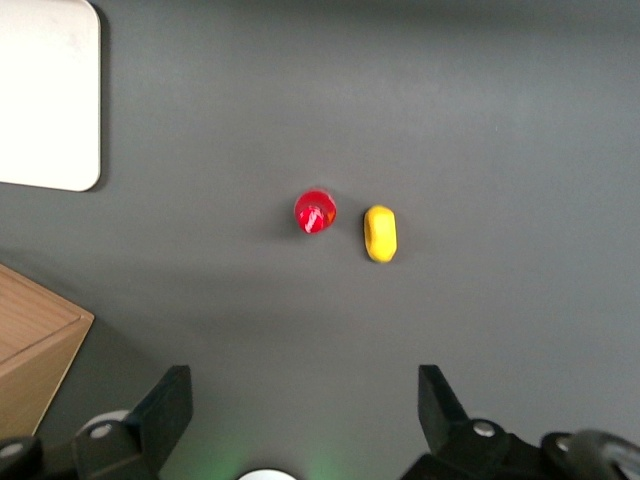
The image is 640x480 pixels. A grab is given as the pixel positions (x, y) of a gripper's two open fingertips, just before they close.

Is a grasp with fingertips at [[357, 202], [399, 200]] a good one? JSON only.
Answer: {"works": false, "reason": "slips"}

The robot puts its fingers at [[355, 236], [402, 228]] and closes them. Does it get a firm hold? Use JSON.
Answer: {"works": true}

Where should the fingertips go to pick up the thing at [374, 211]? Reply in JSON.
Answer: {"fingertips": [[358, 233], [400, 231]]}

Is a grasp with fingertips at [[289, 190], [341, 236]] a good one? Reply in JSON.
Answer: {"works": true}

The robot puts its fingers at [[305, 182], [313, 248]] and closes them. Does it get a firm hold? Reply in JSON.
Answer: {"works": true}

